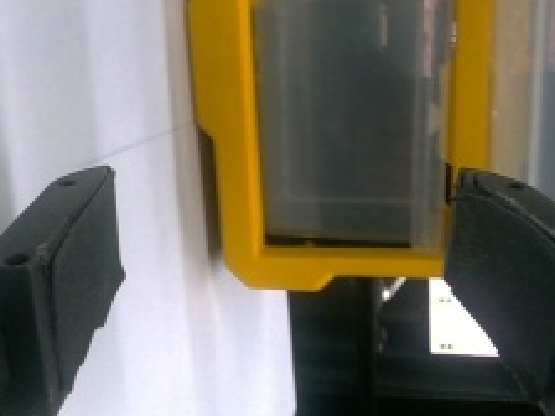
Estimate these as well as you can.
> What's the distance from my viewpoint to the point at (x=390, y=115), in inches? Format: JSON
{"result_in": 9}
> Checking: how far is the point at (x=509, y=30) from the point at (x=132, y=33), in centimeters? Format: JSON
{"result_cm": 14}
